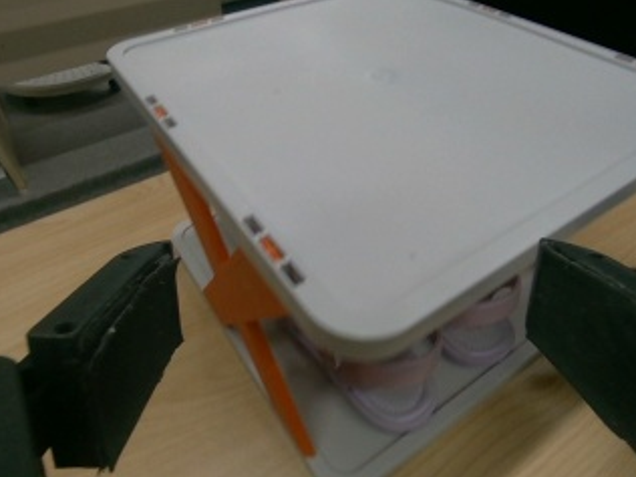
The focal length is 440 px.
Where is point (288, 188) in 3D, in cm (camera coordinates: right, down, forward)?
(-1.2, -2.0, 17.2)

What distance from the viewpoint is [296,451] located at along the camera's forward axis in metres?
0.26

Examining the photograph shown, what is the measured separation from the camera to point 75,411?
64mm

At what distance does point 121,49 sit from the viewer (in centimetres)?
26.2

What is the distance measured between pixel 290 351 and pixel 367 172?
6.58 inches

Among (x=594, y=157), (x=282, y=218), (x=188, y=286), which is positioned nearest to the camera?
(x=282, y=218)

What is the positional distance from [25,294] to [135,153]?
1.23 meters

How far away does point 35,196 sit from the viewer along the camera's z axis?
1.31 m

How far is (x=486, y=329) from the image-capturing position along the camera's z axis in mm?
313

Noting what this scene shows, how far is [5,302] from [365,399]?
293 millimetres

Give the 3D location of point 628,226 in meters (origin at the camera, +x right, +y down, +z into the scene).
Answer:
(0.281, -0.011, 0.400)

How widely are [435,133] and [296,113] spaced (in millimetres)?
66

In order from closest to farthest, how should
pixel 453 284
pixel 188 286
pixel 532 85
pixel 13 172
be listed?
pixel 453 284 → pixel 532 85 → pixel 188 286 → pixel 13 172

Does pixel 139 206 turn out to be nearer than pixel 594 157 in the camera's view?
No

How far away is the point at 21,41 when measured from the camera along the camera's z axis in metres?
1.27

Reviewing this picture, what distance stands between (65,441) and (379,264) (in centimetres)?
10.1

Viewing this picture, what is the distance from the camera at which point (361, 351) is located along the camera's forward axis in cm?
12.7

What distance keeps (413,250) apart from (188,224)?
283 mm

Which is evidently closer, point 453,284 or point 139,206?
point 453,284

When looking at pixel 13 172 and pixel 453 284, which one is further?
pixel 13 172

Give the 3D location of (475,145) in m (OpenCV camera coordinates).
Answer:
(0.069, -0.040, 0.192)

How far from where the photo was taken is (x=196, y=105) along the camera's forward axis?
0.22 m

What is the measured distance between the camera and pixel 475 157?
0.610ft
